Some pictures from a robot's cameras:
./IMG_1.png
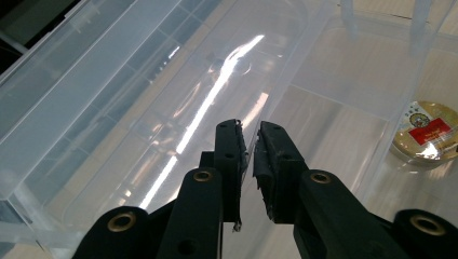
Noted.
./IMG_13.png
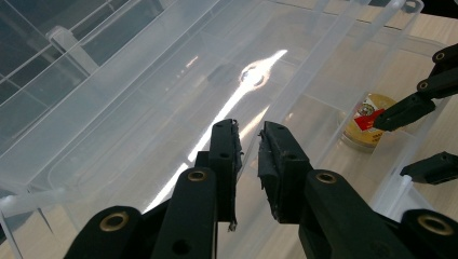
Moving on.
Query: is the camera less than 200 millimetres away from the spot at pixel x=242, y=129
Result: no
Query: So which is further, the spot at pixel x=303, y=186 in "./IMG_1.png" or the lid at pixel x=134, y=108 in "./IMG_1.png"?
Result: the lid at pixel x=134, y=108 in "./IMG_1.png"
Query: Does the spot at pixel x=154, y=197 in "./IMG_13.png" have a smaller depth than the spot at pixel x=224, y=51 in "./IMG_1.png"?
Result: yes
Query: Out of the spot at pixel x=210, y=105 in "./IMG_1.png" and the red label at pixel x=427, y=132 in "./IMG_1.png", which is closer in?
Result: the red label at pixel x=427, y=132 in "./IMG_1.png"
